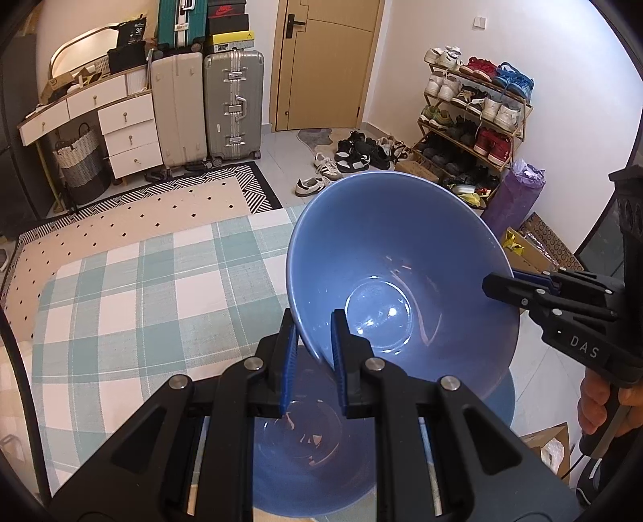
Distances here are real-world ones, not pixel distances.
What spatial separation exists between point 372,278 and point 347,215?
0.228ft

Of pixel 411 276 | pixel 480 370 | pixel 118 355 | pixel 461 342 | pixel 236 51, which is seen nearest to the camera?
pixel 480 370

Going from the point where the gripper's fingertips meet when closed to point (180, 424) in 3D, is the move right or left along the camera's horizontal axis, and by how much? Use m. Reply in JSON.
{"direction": "left", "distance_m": 0.039}

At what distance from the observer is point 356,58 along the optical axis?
200.4cm

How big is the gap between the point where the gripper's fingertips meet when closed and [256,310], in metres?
0.313

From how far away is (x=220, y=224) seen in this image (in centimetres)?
55.4

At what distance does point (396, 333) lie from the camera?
0.219 m

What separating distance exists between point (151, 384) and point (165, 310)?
14.3 centimetres

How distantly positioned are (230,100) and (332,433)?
183.7cm

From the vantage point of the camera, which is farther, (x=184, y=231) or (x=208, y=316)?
(x=184, y=231)

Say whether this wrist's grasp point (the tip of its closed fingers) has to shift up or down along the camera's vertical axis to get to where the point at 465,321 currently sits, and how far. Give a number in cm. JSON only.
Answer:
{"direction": "down", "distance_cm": 3.2}

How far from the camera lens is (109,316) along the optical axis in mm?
347

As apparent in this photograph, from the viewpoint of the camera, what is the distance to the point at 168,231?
124.9 cm

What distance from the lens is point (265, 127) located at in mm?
2297

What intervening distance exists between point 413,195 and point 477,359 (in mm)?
159

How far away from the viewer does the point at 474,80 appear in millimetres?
1093

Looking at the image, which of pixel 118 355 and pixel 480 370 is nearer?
pixel 480 370

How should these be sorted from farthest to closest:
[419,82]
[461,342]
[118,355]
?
[419,82]
[118,355]
[461,342]

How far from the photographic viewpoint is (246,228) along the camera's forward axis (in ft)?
1.826

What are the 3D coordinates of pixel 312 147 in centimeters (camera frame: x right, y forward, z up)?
(-1.3, 218.9, 97.6)

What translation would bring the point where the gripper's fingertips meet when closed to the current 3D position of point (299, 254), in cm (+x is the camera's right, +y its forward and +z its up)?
(-0.8, 2.1, 3.2)

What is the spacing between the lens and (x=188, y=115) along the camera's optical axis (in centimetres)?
135.9

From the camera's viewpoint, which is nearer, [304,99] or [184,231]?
[184,231]

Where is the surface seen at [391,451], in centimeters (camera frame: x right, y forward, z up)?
(1.9, 4.3, -5.0)

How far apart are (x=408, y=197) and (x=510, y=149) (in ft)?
5.356

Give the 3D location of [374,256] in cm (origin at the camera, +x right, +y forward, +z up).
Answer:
(5.7, 23.0, -0.5)

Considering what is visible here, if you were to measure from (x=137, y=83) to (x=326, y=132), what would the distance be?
2.002 metres
